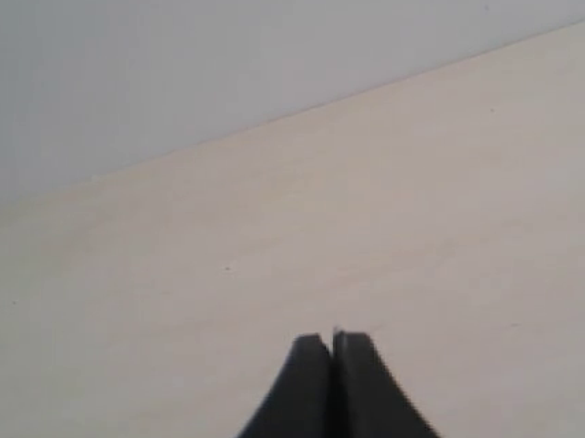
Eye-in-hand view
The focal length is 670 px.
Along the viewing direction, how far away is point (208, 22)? about 23.9 in
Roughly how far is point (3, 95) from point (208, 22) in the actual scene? about 7.7 in
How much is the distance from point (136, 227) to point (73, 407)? about 7.5 in
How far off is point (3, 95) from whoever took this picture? about 24.5 in
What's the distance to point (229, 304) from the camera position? about 18.3 in
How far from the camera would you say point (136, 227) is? about 23.1 in
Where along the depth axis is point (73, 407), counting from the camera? about 16.9 in
